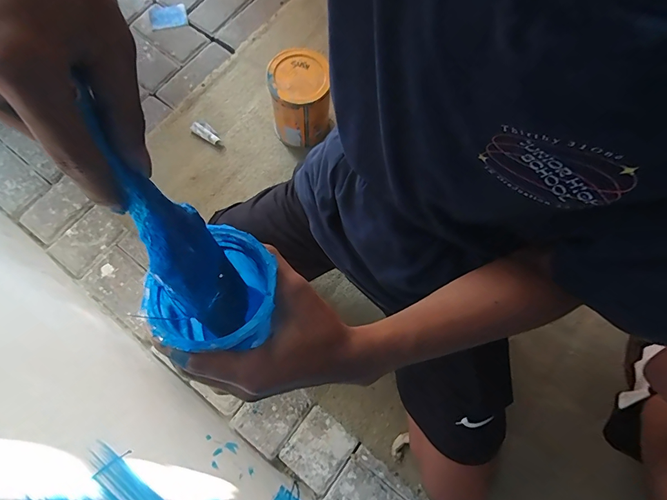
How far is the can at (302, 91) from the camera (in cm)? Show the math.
Edge pixels: (298, 47), (300, 148)
Physical size ≈ 21.7 cm
Size in the image = sqrt((300 - 298)^2 + (148 - 47)^2) = 101 px
Focal length ≈ 370 px
Depth = focal length * physical size / size in the image = 370 * 21.7 / 101 = 79.5 cm
